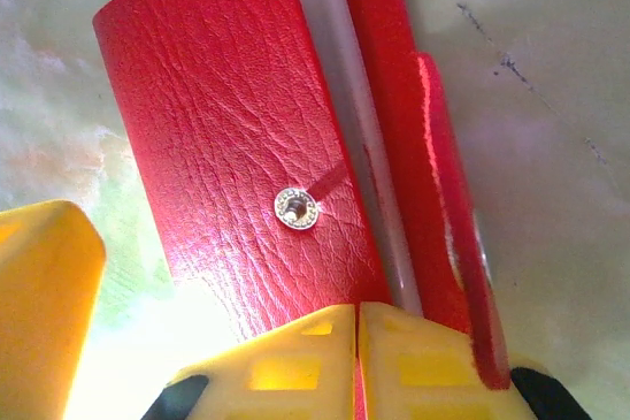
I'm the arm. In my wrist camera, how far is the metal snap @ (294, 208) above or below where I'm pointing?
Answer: Move 0.9 in up.
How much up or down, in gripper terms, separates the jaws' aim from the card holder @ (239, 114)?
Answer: Just 1.6 in up.
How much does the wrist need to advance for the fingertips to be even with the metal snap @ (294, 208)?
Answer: 0.3 in from the fingertips.
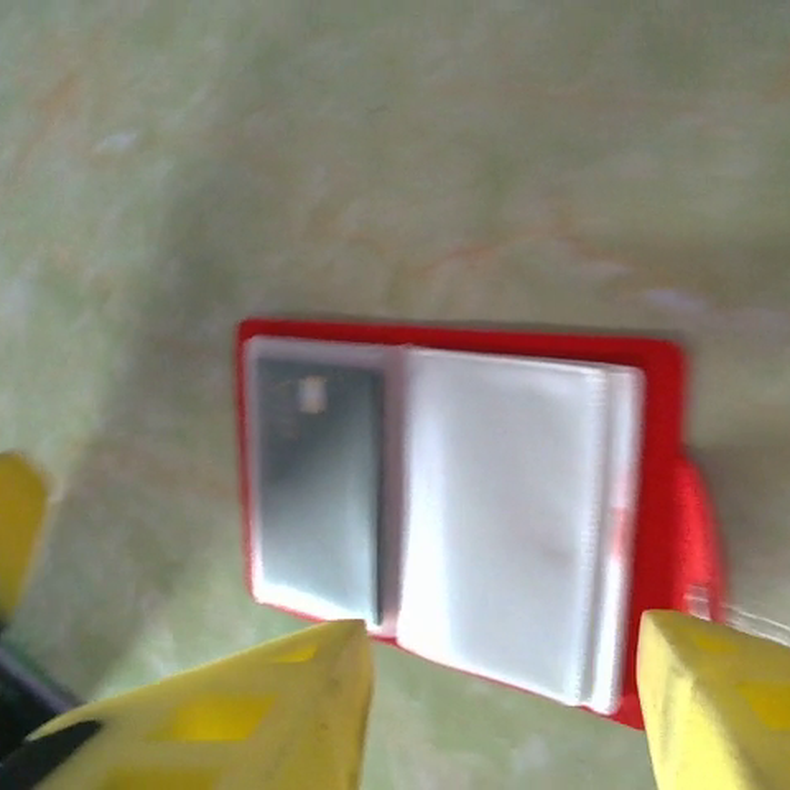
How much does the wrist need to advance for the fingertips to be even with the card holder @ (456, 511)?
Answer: 3.5 in from the fingertips.
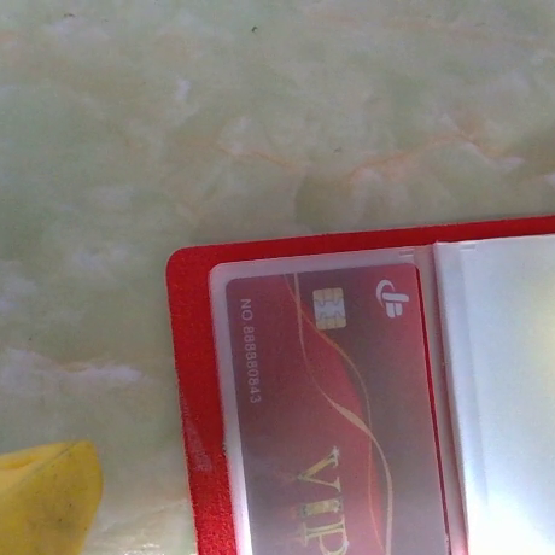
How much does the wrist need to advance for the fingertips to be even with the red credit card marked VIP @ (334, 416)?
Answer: 1.0 in from the fingertips.
